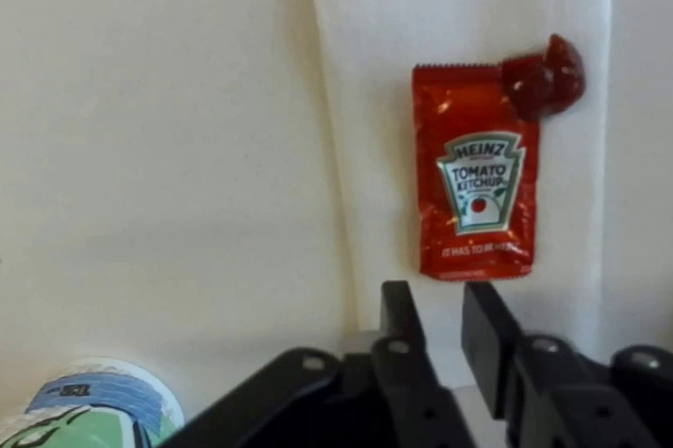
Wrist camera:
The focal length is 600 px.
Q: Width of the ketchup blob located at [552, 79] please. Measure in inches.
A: 0.9 in
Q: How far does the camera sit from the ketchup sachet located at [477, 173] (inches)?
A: Around 7.3 in.
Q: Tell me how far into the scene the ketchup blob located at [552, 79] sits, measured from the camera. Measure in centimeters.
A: 17.0 cm or so.
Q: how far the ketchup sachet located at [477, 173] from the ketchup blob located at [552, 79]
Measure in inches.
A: roughly 1.4 in
